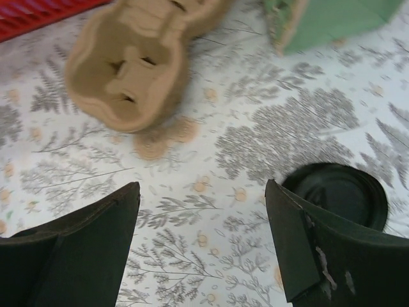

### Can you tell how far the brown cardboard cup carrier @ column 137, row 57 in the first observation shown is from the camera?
0.265m.

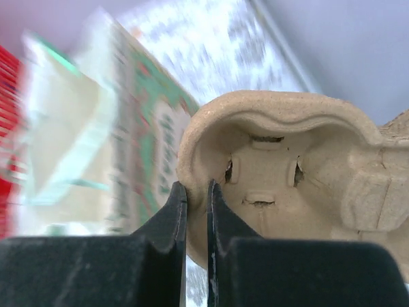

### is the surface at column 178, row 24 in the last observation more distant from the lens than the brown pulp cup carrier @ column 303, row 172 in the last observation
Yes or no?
Yes.

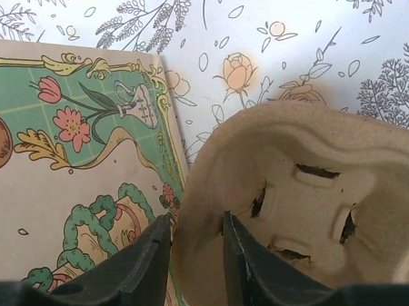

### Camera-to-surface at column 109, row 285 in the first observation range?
0.104m.

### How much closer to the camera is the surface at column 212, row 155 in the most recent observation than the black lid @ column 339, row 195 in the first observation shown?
0.101m.

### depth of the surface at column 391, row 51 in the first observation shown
0.255m.

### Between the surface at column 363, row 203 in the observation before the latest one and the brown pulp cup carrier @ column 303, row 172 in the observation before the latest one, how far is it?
0.042m.

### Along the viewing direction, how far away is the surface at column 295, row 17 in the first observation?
0.198m.

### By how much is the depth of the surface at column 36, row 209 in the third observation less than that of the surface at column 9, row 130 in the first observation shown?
0.219m.

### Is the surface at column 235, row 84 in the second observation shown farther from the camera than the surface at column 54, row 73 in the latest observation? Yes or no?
Yes.

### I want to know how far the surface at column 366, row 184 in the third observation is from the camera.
0.165m.

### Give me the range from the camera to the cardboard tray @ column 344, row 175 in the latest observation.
0.171m.

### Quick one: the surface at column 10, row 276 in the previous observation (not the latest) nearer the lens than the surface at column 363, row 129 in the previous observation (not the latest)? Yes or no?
Yes.

